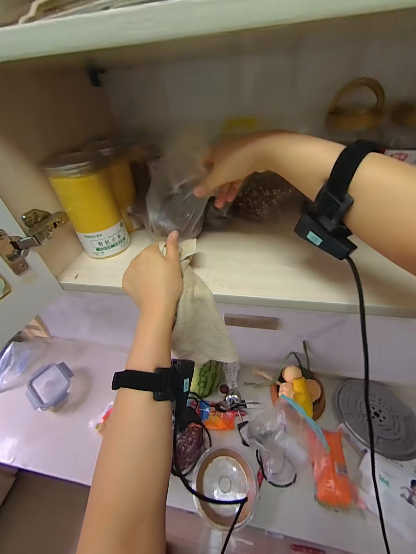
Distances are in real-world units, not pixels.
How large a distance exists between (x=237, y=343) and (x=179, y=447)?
1.379ft

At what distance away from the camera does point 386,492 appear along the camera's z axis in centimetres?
63.2

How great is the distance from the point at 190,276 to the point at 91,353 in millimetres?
1014

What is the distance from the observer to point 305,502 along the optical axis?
673 mm

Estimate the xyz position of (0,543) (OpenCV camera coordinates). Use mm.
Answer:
(-826, 1060, 917)

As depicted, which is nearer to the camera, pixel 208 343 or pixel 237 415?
pixel 208 343

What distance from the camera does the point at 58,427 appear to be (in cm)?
86.6

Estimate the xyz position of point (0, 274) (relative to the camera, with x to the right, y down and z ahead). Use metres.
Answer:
(-0.263, -0.003, 0.293)

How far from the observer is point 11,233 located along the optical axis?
29.5 cm

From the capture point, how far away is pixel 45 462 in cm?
80.6

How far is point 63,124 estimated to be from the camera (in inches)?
14.81

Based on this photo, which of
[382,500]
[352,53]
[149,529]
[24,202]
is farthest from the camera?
[382,500]

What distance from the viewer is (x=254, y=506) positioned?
2.167 ft

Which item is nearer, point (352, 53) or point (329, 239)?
point (329, 239)

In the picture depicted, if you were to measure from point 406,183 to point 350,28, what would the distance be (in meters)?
0.382

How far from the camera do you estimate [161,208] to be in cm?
38.2

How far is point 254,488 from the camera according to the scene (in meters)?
0.688

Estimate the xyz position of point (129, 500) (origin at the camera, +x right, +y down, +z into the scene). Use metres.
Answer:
(-0.072, 0.206, 0.213)

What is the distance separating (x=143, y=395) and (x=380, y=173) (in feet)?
1.041

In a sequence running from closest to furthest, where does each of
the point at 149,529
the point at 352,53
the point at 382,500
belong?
the point at 149,529
the point at 352,53
the point at 382,500

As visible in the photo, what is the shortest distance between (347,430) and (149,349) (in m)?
0.845

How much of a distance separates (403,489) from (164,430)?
31.52 inches

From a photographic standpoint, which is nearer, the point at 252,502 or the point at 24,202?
the point at 24,202
